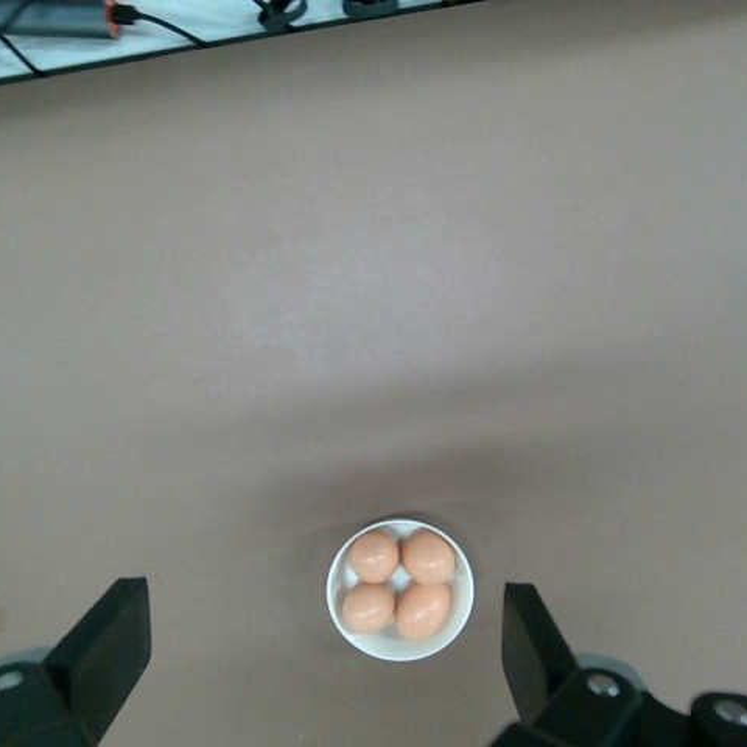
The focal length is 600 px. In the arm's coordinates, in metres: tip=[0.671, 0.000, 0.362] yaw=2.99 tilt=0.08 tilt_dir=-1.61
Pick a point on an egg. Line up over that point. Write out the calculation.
Egg: at (424, 606)
Spot straight below the gripper: (359, 430)
Gap right in the picture ≈ 0.052 m
Gap up in the picture ≈ -0.139 m
Picture right, in the arm's axes = (cos(yaw), sin(yaw)) = (cos(2.99), sin(2.99)) = (-0.989, 0.151)
Picture up, in the arm's axes = (-sin(yaw), cos(yaw)) = (-0.151, -0.989)
Move = gap right * picture right + gap up * picture up = 0.052 * (-0.989, 0.151) + (-0.139) * (-0.151, -0.989) = (-0.030, 0.145) m
New position = tip + move = (0.671, 0.000) + (-0.030, 0.145) = (0.641, 0.145) m
Length of the move = sqrt((-0.030)^2 + 0.145^2) = 0.148 m
Lined up to begin with (within 0.02 m)? 0.148 >= 0.02, so no
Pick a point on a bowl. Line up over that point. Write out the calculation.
Bowl: at (386, 645)
Spot straight below the gripper: (359, 430)
Gap right in the picture ≈ 0.021 m
Gap up in the picture ≈ -0.178 m
Picture right, in the arm's axes = (cos(yaw), sin(yaw)) = (cos(2.99), sin(2.99)) = (-0.989, 0.151)
Picture up, in the arm's axes = (-sin(yaw), cos(yaw)) = (-0.151, -0.989)
Move = gap right * picture right + gap up * picture up = 0.021 * (-0.989, 0.151) + (-0.178) * (-0.151, -0.989) = (0.006, 0.179) m
New position = tip + move = (0.671, 0.000) + (0.006, 0.179) = (0.677, 0.179) m
Length of the move = sqrt(0.006^2 + 0.179^2) = 0.179 m
Lined up to begin with (within 0.02 m)? 0.179 >= 0.02, so no
